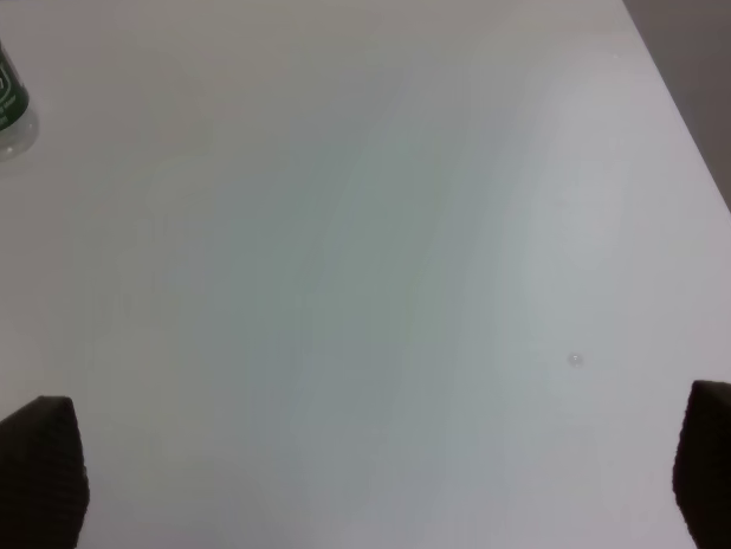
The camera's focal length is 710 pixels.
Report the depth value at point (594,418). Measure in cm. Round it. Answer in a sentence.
I'd say 36 cm.

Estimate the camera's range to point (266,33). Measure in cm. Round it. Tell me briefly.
Somewhere near 55 cm.

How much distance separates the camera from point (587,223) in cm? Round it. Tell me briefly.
Estimated at 44 cm.

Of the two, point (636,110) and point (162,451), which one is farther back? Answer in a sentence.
Point (636,110) is deeper.

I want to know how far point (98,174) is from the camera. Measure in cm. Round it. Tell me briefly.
46 cm or so.

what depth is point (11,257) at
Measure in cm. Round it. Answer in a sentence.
It's about 42 cm away.

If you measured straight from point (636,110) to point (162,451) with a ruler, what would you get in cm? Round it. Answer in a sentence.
My estimate is 38 cm.

